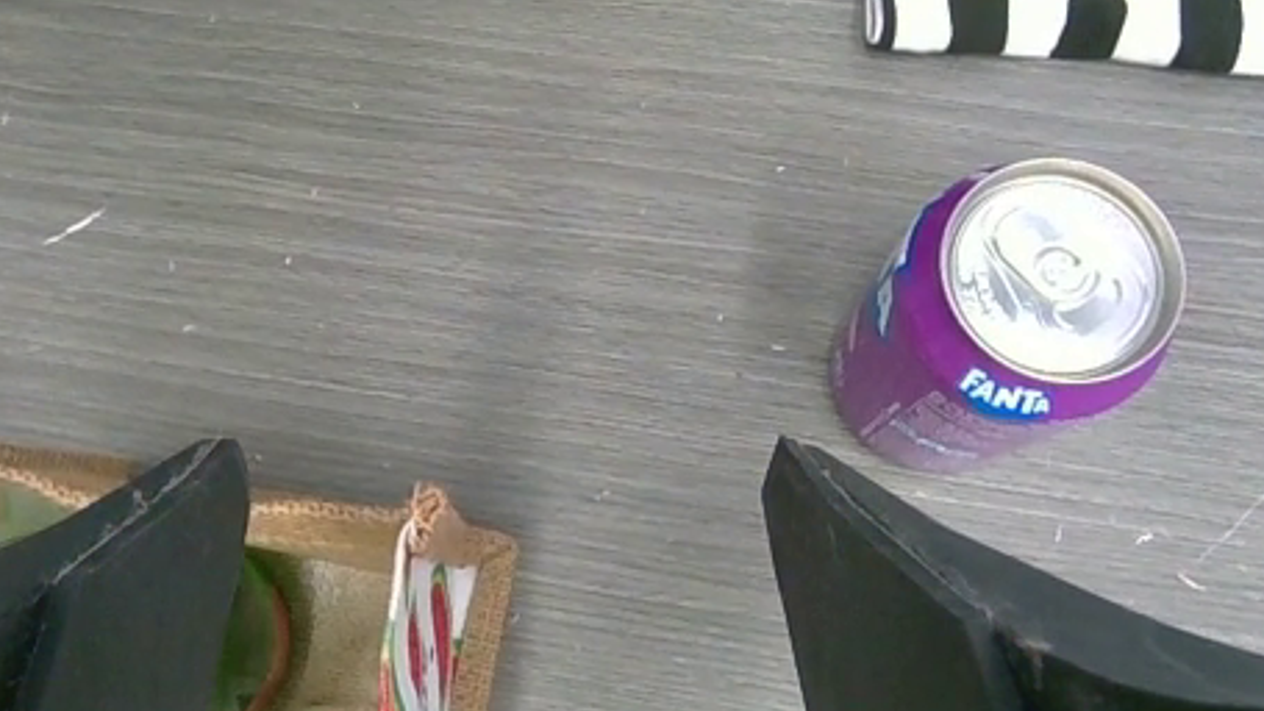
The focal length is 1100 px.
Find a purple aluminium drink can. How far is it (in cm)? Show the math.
Position in the image: (1023, 309)
Edge pixels: (952, 187), (1049, 429)
Apparent span = sqrt((1049 - 952)**2 + (429 - 187)**2) = 261 px
Real span ~ 6.1 cm
Distance = focal length * real span / apparent span = 1100 * 6.1 / 261 = 25.7 cm
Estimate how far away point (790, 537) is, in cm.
13.9
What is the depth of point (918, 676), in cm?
9.3
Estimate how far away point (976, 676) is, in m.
0.081
